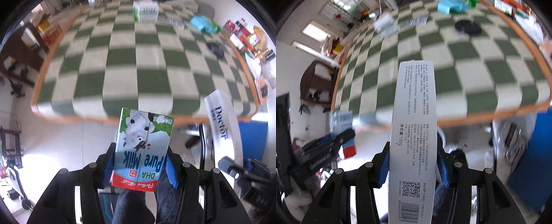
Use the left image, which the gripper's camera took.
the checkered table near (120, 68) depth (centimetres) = 21.8
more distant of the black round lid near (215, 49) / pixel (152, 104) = black round lid near (215, 49)
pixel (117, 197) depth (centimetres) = 73.6
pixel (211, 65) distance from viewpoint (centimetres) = 24.6
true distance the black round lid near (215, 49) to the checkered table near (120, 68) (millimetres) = 355
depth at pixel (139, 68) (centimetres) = 22.1
